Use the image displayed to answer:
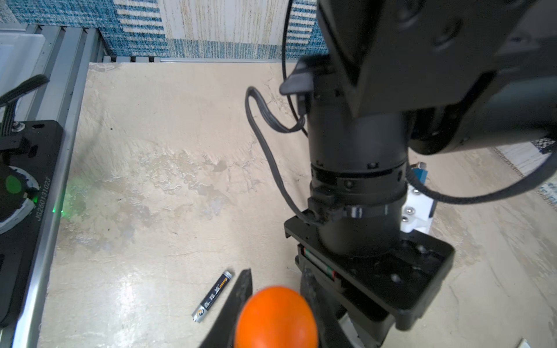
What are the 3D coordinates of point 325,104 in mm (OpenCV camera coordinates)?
(26, -32, 100)

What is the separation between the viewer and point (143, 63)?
32.7 centimetres

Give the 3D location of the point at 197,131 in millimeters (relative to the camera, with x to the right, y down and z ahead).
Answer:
(-111, -53, 278)

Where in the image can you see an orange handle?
(276, 316)

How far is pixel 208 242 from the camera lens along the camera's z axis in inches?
8.12

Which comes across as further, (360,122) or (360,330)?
(360,330)

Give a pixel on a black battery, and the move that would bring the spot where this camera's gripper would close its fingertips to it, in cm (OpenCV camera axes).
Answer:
(212, 296), offset (-5.5, 5.5, 8.2)

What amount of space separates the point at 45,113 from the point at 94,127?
6.0 centimetres

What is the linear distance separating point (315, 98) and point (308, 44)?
1.564ft

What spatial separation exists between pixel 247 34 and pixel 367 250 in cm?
47.0

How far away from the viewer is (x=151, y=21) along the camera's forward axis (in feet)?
1.196

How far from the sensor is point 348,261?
12.4 cm

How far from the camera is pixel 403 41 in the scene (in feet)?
0.162

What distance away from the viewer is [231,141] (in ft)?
0.921

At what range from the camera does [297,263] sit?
0.552 feet

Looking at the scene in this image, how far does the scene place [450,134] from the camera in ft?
0.328

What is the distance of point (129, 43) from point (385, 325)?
21.19 inches

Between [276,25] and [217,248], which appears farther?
[276,25]

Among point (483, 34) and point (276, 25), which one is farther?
point (276, 25)
